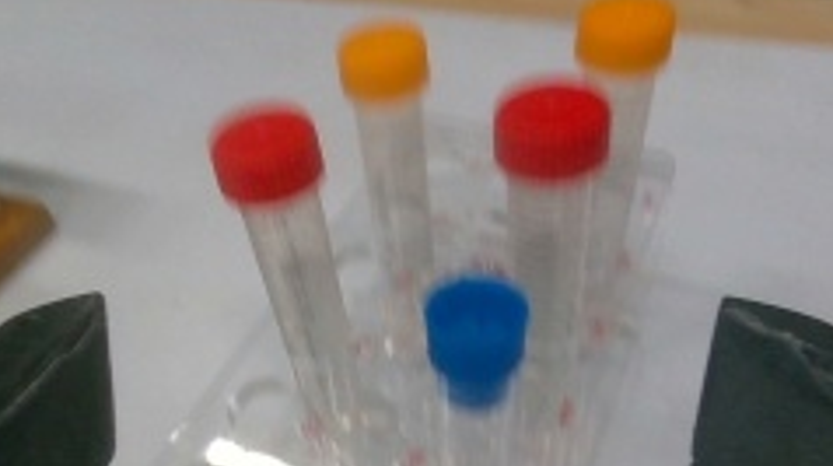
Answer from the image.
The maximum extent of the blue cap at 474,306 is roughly 2.1 cm.
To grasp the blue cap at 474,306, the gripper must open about 1.4 cm.
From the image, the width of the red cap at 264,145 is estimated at 2.0 cm.
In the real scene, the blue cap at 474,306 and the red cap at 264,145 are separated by 5.1 cm, point to point.
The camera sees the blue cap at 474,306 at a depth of 12.0 cm.
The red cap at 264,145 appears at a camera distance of 14.2 cm.
